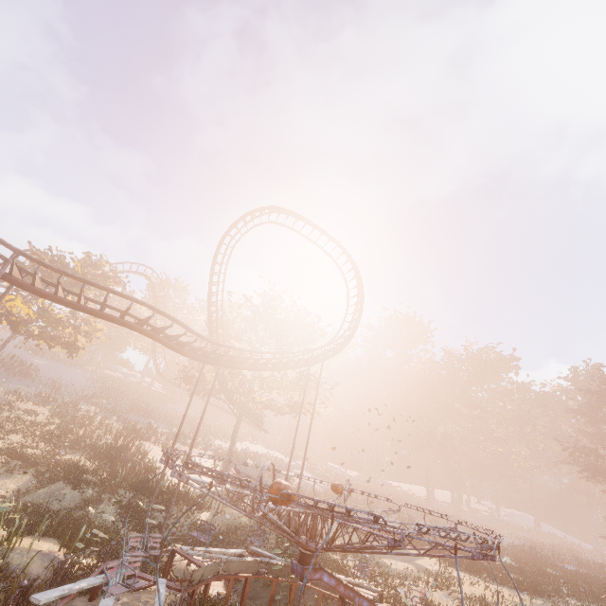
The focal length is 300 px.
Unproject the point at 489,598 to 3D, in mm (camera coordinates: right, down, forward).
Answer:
(9604, 15274, 15641)

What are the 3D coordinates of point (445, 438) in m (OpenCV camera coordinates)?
(25.51, 24.33, 54.25)

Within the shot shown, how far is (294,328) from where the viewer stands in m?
31.2

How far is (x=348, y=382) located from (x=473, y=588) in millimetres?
44001

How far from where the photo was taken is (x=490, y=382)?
66.1m

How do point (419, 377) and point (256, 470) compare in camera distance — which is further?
point (419, 377)

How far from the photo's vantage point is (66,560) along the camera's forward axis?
885 centimetres

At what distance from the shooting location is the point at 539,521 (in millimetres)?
68125

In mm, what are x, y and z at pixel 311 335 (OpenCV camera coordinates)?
(1042, 3784, 35094)

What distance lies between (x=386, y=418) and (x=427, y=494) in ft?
50.0

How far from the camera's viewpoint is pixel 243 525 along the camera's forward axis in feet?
59.4

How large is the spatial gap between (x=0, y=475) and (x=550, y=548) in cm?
6836

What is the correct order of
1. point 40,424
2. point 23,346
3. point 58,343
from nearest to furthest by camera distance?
point 40,424, point 58,343, point 23,346

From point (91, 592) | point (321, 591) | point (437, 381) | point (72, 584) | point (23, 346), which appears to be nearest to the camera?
point (72, 584)

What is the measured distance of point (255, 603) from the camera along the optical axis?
453 inches

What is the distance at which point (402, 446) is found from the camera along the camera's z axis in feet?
193

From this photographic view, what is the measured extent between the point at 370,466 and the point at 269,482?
137 ft

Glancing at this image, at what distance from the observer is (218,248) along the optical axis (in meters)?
25.5

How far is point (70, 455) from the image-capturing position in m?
22.8

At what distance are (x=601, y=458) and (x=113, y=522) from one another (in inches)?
2287

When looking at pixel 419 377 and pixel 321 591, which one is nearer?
pixel 321 591

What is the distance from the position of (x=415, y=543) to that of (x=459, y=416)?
1627 inches
